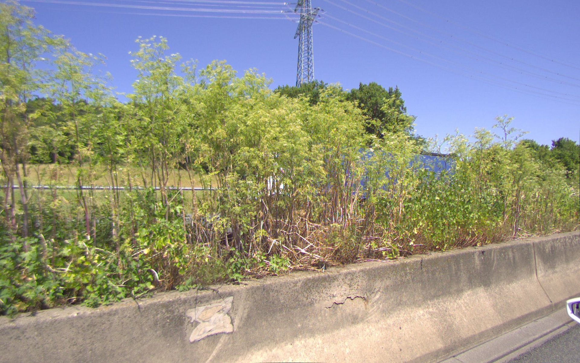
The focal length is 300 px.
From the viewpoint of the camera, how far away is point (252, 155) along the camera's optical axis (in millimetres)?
2321

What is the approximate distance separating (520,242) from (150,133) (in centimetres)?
445

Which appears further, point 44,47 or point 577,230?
point 577,230

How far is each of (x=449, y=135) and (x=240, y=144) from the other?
4.58 meters

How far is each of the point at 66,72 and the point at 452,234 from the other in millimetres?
3992

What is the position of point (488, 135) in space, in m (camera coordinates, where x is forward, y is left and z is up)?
(4.15, -2.73, 0.64)

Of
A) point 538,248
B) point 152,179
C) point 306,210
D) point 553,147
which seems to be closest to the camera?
point 152,179

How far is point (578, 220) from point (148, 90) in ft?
23.3

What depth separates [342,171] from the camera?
3.15m

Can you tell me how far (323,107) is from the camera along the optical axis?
332cm

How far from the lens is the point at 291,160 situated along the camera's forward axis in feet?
8.21

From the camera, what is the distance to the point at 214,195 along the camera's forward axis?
7.53 feet

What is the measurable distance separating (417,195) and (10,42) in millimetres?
3531

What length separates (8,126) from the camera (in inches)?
73.8

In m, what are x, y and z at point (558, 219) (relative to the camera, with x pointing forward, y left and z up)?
(5.09, -4.56, -0.58)

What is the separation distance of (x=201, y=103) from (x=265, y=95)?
66 cm

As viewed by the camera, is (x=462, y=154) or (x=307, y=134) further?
(x=462, y=154)

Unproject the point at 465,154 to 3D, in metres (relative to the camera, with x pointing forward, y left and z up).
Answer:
(4.64, -2.71, 0.44)

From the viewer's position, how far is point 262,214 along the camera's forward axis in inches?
110

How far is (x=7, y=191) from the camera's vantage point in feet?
6.50

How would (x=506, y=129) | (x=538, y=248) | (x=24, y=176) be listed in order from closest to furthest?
(x=24, y=176) < (x=538, y=248) < (x=506, y=129)

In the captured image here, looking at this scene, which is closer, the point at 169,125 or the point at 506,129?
the point at 169,125

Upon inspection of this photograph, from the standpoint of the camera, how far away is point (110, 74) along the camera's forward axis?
6.89 ft
